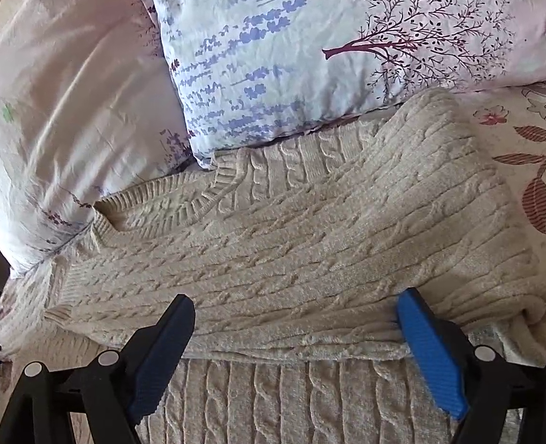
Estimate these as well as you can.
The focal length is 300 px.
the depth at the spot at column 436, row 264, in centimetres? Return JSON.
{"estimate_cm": 10.8}

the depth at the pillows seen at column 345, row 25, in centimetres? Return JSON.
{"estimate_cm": 15.7}

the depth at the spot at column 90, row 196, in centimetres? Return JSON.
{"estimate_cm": 29.9}

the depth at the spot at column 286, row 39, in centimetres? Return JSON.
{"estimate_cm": 17.4}

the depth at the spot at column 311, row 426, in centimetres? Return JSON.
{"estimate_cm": 9.5}

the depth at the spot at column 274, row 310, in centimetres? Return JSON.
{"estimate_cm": 14.1}

